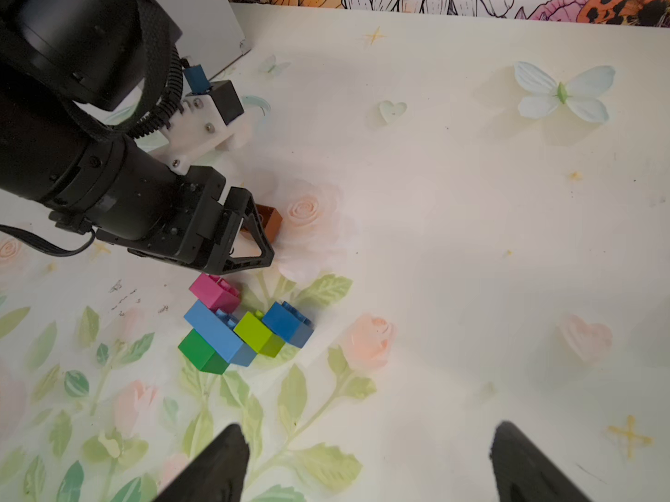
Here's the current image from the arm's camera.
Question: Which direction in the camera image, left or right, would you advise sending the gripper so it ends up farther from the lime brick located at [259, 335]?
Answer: Right.

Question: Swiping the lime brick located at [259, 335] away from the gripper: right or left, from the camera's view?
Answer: Left.

